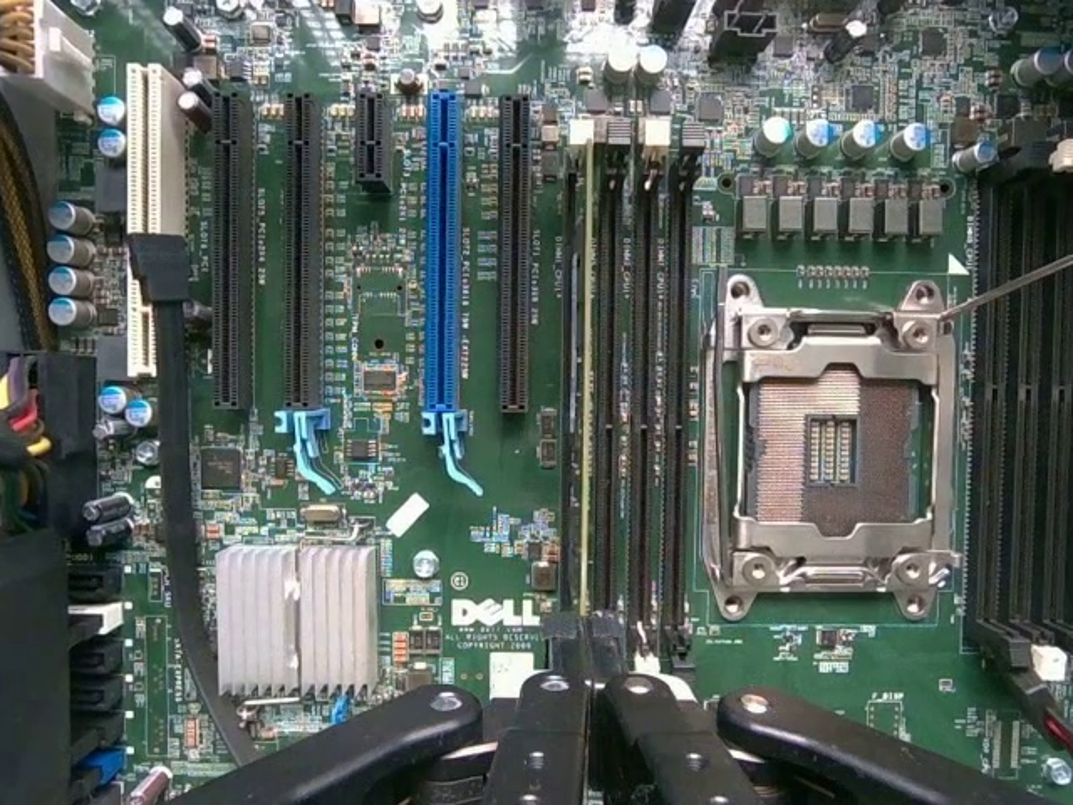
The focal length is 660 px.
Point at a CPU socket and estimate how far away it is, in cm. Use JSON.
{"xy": [829, 403], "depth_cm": 19.7}
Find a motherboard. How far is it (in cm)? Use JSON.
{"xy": [579, 289], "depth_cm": 19.6}
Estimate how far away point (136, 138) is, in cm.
18.0
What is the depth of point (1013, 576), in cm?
19.8
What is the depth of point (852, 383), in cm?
19.7
